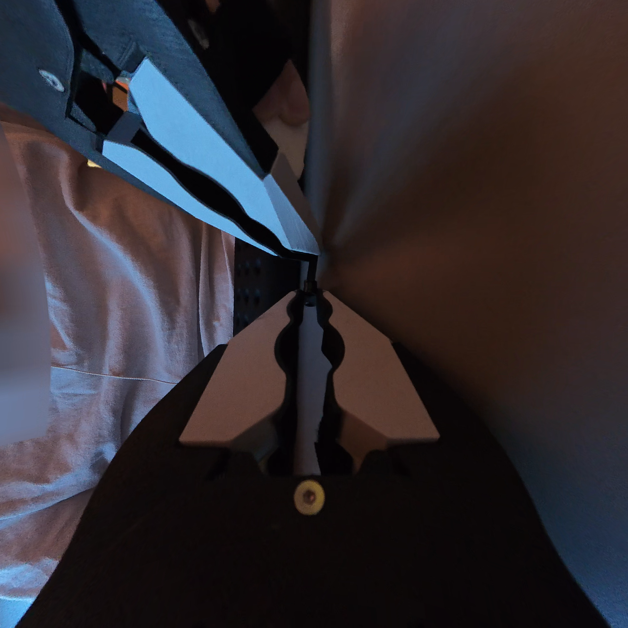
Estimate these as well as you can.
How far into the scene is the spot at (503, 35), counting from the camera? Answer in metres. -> 0.076 metres
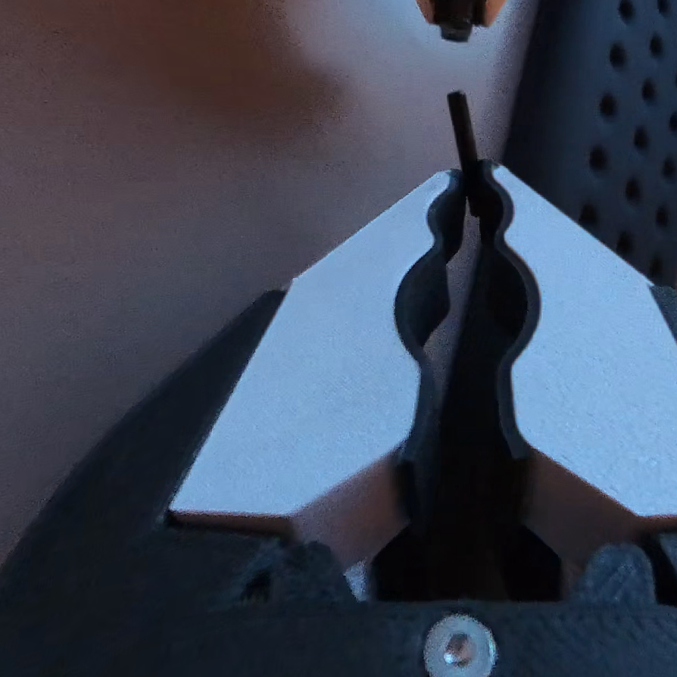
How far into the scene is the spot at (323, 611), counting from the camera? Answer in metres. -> 0.060 metres
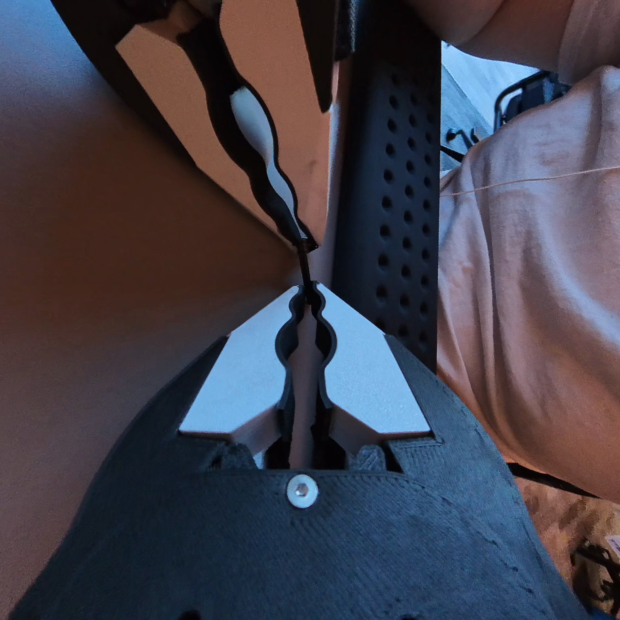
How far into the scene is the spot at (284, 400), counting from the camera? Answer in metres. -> 0.072 metres
